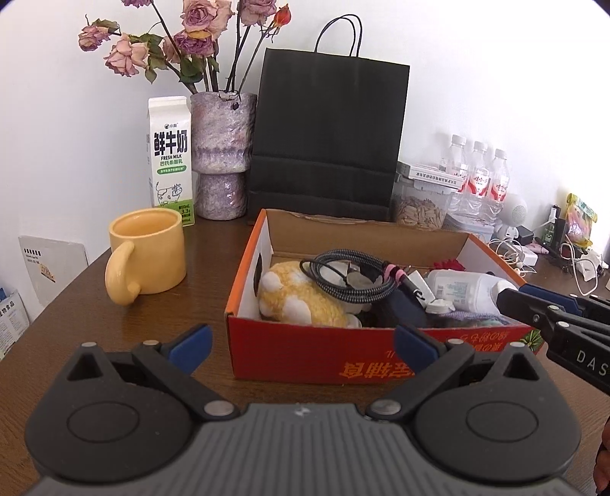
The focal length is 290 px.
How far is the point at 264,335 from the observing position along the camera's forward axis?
18.9 centimetres

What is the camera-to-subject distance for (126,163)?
22.51 inches

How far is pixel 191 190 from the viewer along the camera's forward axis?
18.23 inches

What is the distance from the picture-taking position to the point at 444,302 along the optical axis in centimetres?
26.2

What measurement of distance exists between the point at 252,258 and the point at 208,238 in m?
0.214

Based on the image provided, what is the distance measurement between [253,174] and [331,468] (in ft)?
1.594

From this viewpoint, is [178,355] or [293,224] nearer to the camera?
[178,355]

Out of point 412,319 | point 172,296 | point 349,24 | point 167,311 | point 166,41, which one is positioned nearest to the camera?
point 412,319

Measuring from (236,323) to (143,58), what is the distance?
1.397ft

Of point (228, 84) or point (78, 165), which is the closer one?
point (228, 84)

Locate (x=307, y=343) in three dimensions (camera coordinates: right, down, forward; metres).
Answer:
(0.003, 0.062, 0.192)

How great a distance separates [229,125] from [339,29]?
1.003 ft

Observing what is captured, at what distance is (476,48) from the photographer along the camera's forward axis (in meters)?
0.429

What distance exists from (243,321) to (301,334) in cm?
4.0

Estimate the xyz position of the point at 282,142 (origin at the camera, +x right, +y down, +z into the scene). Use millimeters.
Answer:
(-36, -192, 459)

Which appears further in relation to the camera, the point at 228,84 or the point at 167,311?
the point at 228,84

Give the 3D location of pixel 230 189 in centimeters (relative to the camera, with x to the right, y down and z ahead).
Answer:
(-13.4, -12.0, 50.6)

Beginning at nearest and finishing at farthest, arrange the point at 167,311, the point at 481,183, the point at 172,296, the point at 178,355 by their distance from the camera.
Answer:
the point at 178,355 → the point at 167,311 → the point at 172,296 → the point at 481,183

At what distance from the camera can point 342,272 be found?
11.63 inches

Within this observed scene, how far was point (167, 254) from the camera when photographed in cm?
29.6

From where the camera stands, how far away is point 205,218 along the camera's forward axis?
0.524m

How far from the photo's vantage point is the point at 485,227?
48.9 centimetres

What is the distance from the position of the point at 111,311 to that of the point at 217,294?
0.131m
